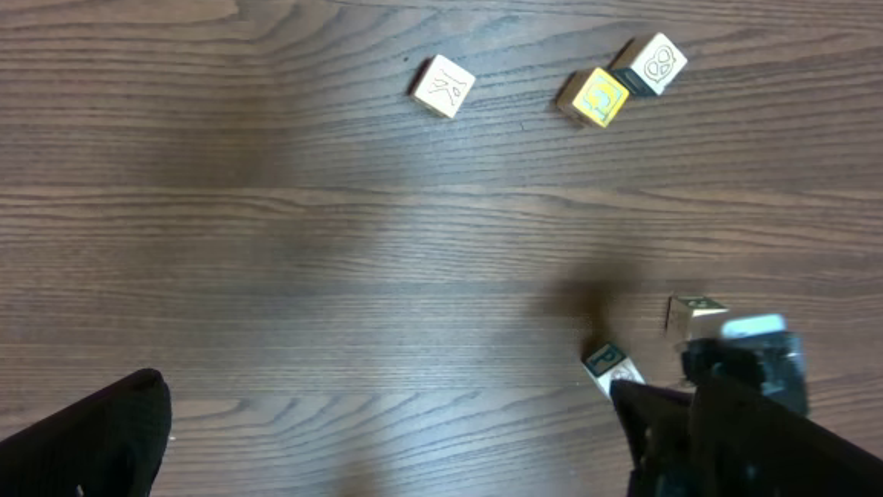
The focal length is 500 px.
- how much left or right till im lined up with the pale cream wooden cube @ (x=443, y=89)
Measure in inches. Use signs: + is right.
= 0.5
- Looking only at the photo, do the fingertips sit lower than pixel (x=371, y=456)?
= no
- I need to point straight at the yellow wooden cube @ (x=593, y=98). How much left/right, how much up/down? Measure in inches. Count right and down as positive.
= 4.4, -0.1
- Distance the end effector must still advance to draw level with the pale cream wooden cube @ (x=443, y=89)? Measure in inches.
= 9.8
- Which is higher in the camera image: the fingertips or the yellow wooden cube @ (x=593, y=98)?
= the yellow wooden cube @ (x=593, y=98)
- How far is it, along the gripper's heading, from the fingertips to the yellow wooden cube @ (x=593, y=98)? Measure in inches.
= 10.2
